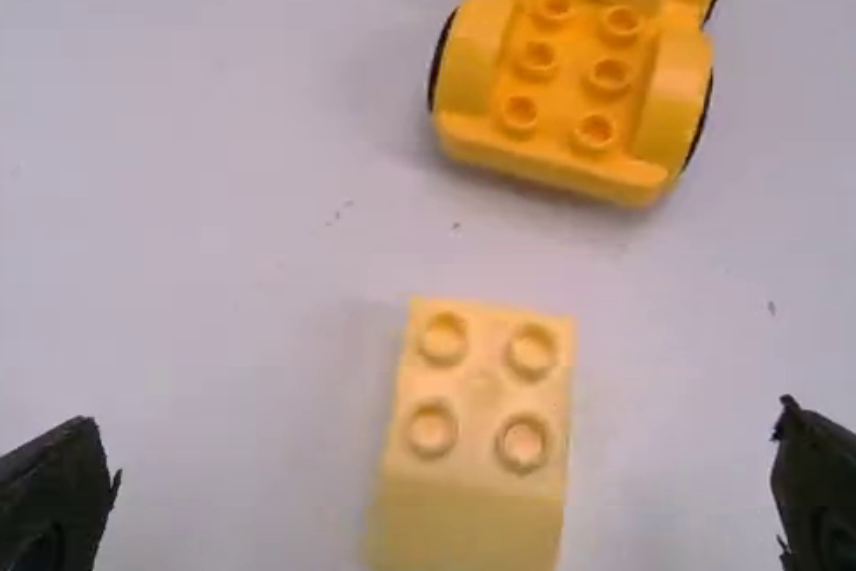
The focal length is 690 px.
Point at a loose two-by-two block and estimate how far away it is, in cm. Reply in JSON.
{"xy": [477, 451], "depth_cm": 11.8}
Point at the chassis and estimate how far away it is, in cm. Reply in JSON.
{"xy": [573, 76], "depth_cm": 15.4}
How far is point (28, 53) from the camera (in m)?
0.187
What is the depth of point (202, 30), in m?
0.190
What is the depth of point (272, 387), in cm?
14.3
